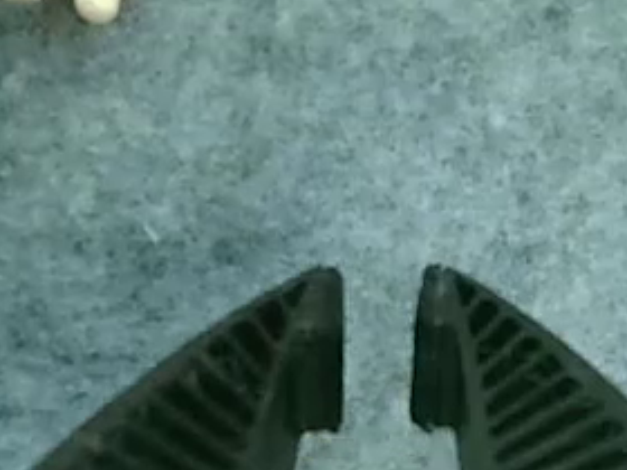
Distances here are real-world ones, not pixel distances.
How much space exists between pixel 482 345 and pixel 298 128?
1.70 inches

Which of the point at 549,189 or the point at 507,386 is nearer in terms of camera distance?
the point at 507,386

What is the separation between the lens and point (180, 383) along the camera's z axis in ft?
0.354

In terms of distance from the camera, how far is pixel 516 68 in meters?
0.141

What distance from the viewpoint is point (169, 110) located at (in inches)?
5.46

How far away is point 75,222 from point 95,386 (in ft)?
0.071

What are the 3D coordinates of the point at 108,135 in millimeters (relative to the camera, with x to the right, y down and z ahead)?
(-27, -14, 138)

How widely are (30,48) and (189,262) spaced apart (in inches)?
1.41

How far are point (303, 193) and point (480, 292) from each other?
32mm

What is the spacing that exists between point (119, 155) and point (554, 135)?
60mm

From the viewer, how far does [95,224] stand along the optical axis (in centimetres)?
13.8

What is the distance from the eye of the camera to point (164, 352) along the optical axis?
139mm

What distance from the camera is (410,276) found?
141 mm

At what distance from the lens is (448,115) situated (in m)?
0.140

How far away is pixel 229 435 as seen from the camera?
10.4 centimetres

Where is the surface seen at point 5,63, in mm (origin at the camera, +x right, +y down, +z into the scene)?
(-41, -23, 138)

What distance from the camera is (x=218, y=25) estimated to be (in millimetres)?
139

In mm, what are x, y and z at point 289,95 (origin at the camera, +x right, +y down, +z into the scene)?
(-3, -19, 139)

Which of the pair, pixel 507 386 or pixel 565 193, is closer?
pixel 507 386
